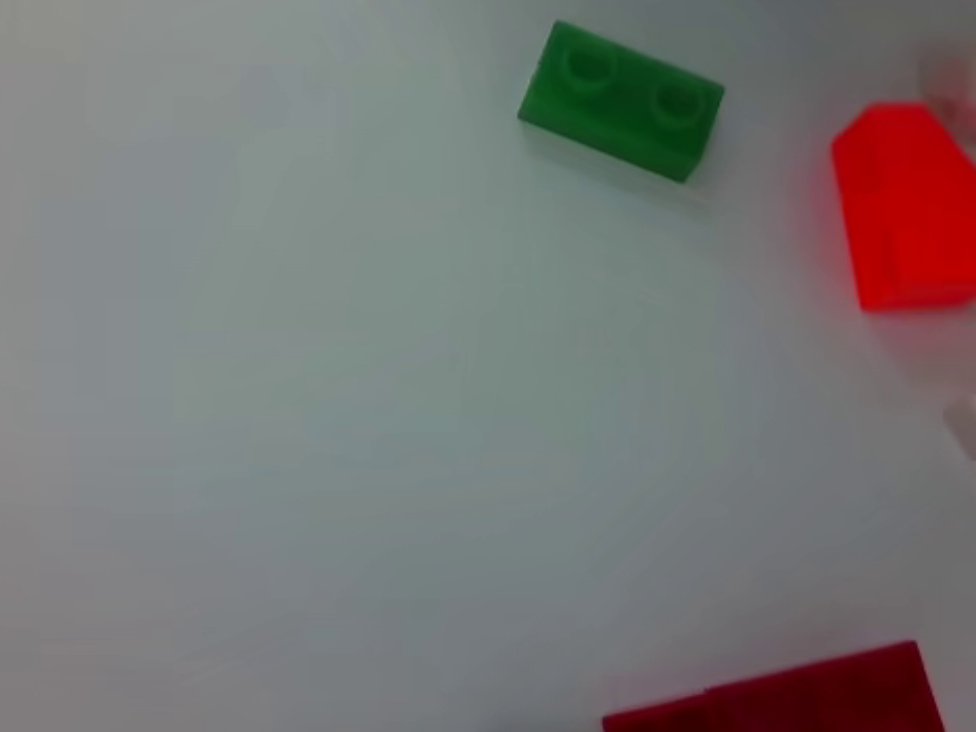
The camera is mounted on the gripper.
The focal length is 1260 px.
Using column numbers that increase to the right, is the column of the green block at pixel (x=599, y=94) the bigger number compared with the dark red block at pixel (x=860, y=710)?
No.
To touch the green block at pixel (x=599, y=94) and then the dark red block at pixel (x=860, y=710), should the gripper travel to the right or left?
Right.
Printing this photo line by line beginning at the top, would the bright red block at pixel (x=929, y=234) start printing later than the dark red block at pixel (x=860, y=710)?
No.
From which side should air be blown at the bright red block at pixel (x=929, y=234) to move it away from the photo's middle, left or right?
Left.
